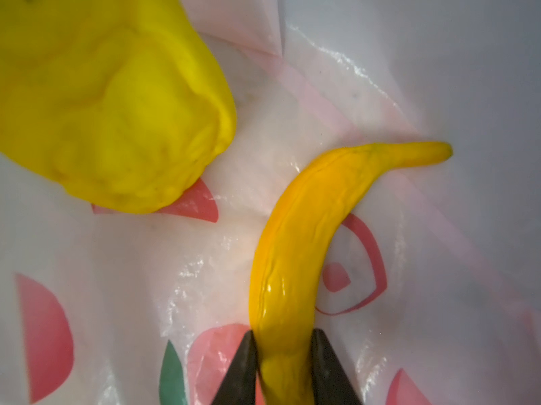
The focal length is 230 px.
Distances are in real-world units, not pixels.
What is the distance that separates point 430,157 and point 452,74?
42mm

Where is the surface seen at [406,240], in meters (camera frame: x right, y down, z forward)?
(0.068, 0.018, 0.111)

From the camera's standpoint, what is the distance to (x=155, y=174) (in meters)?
0.08

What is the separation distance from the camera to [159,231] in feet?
0.38

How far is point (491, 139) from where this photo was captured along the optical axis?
10.9cm

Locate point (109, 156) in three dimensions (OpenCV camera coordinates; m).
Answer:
(-0.046, -0.012, 0.068)

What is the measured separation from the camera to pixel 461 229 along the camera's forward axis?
110 millimetres

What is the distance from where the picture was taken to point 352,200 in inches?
3.65

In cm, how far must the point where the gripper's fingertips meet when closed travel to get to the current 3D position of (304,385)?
1.8

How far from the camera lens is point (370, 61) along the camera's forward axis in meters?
0.11

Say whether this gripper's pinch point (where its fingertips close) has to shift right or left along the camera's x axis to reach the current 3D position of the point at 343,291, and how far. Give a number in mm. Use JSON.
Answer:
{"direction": "right", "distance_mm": 33}

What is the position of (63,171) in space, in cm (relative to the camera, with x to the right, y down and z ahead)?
(-5.7, -0.8, 6.6)

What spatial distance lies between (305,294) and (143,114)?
0.07m

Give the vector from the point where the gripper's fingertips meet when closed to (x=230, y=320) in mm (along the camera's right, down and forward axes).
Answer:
(-23, 2, 23)

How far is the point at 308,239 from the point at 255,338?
1.51 inches

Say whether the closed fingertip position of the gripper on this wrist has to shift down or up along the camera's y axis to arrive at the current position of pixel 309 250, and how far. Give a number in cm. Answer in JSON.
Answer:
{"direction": "up", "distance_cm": 3.7}

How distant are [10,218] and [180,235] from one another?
3.37 inches

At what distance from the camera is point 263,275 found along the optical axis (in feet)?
0.27

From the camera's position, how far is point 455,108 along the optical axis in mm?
110

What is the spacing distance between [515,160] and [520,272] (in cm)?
5.3

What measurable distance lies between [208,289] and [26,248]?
3.71 inches

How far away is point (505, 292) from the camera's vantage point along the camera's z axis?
10.8 centimetres
